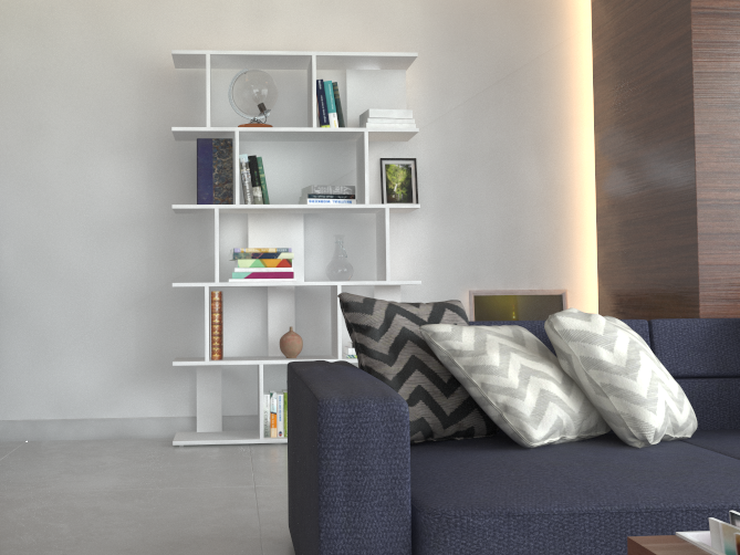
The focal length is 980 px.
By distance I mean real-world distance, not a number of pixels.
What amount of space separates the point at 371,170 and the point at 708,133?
64.6 inches

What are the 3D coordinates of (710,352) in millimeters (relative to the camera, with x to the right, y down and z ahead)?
(959, 209, 2828)

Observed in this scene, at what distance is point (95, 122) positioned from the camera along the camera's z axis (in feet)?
15.3

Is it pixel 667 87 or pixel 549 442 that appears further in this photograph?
pixel 667 87

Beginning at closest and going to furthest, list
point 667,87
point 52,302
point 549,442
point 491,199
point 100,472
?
point 549,442 < point 100,472 < point 667,87 < point 52,302 < point 491,199

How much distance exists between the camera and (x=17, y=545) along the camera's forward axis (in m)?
2.68

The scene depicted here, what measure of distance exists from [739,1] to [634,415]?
7.38 ft

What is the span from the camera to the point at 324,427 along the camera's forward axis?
1806 millimetres

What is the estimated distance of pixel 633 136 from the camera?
444 cm

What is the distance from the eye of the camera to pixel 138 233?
4.69m

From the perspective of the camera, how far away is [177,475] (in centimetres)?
372

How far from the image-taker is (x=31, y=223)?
15.2 ft

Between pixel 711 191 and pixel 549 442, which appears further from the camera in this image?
pixel 711 191

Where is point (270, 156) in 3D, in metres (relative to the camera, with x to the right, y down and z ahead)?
(-0.49, -0.60, 4.79)

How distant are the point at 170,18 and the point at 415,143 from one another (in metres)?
1.36

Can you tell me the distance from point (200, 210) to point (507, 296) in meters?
1.59

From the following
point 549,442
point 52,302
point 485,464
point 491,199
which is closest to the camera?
point 485,464

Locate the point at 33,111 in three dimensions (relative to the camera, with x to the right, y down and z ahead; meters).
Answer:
(-1.63, -0.81, 4.63)

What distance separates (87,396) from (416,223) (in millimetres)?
1811

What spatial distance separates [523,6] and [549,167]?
834 mm

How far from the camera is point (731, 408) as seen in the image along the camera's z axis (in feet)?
9.20

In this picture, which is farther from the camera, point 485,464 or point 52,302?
point 52,302

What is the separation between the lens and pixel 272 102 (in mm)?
4541
